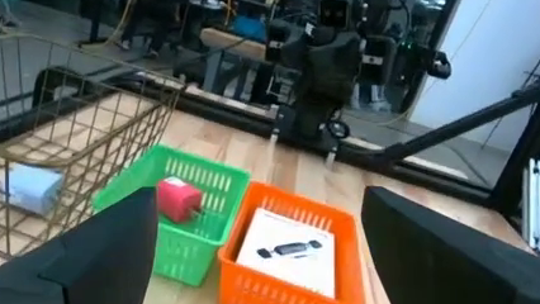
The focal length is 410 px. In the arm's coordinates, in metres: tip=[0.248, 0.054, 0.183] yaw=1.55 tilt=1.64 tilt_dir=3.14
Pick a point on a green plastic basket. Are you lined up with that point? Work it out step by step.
Green plastic basket: pixel (189, 242)
Spot straight below the gripper: below the picture
Error right in the picture: about -0.009 m
Error up in the picture: about 0.191 m
Picture right, in the arm's axes = (cos(yaw), sin(yaw)) = (cos(1.55), sin(1.55)) = (0.021, 1.000)
Picture up, in the arm's axes = (-sin(yaw), cos(yaw)) = (-1.000, 0.021)
Move = error right * picture right + error up * picture up = -0.009 * (0.021, 1.000) + 0.191 * (-1.000, 0.021) = (-0.191, -0.005) m
Target = tip + move = (0.248, 0.054) + (-0.191, -0.005) = (0.057, 0.049) m
Distance to move = sqrt((-0.191)^2 + (-0.005)^2) = 0.191 m
Lined up (within 0.02 m)? 0.191 >= 0.02, so no
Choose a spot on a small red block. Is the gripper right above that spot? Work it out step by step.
Small red block: pixel (178, 194)
Spot straight below the gripper: below the picture
Error right in the picture: about -0.029 m
Error up in the picture: about 0.293 m
Picture right, in the arm's axes = (cos(yaw), sin(yaw)) = (cos(1.55), sin(1.55)) = (0.021, 1.000)
Picture up, in the arm's axes = (-sin(yaw), cos(yaw)) = (-1.000, 0.021)
Move = error right * picture right + error up * picture up = -0.029 * (0.021, 1.000) + 0.293 * (-1.000, 0.021) = (-0.294, -0.023) m
Target = tip + move = (0.248, 0.054) + (-0.294, -0.023) = (-0.046, 0.031) m
Distance to move = sqrt((-0.294)^2 + (-0.023)^2) = 0.295 m
Lined up (within 0.02 m)? 0.295 >= 0.02, so no
